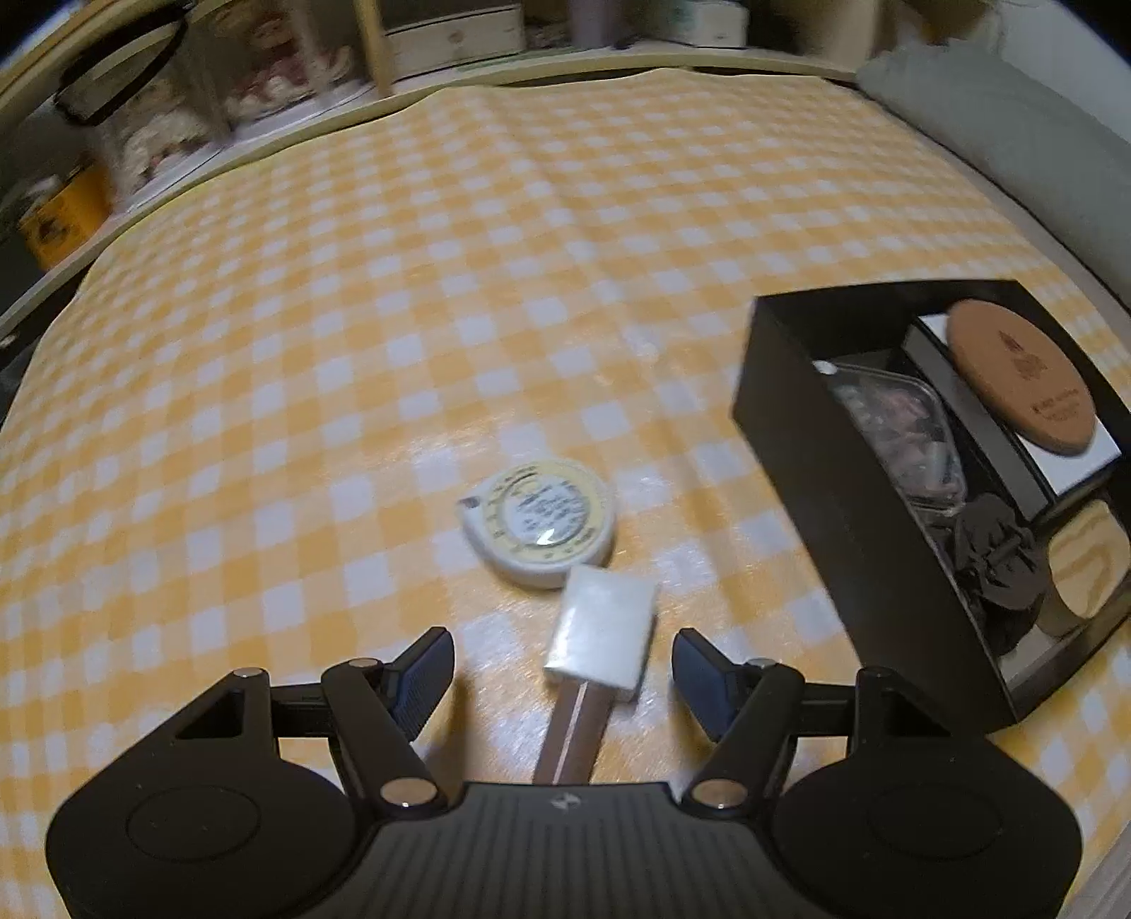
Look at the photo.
Determine whether the round cream tape measure is narrower than 3cm. Answer: No
When you look at this picture and think about how far things are from the camera, which would you say is nearer, the yellow checked cloth or the black box? Answer: The black box
